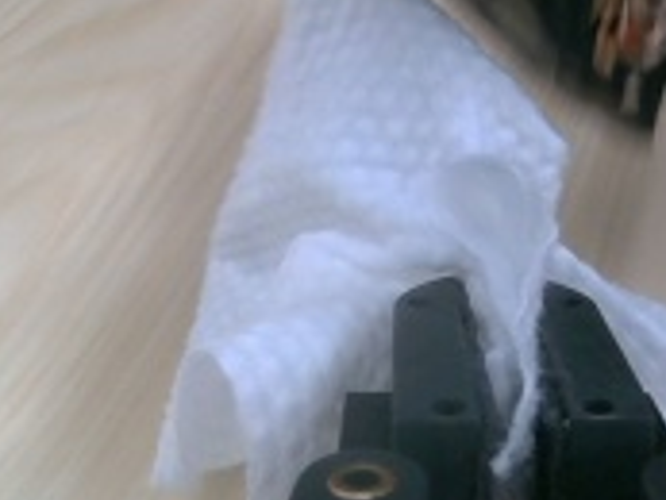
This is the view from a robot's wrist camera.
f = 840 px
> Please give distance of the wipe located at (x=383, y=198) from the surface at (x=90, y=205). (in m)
Roughly 0.070 m
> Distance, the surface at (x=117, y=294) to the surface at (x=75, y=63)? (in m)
Roughly 0.062 m
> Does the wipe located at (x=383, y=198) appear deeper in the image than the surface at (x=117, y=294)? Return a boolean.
False
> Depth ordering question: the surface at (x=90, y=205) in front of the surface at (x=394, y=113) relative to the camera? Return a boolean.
False
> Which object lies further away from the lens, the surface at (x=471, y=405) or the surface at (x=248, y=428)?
The surface at (x=248, y=428)
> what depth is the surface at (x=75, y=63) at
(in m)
Roughly 0.189 m
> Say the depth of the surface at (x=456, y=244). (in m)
Roughly 0.109 m
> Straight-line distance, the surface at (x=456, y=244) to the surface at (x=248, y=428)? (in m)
Roughly 0.036 m
